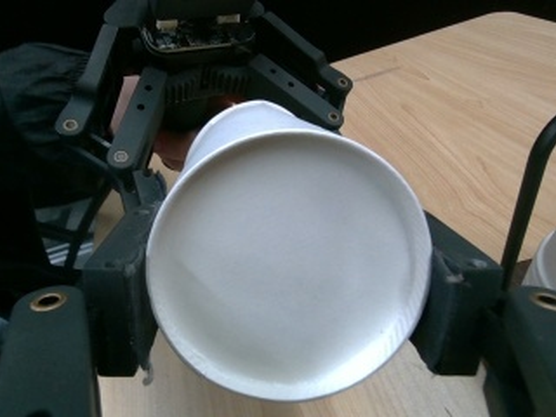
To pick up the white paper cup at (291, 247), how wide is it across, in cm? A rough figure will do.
around 6 cm
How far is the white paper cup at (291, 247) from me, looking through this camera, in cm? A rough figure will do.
around 8 cm
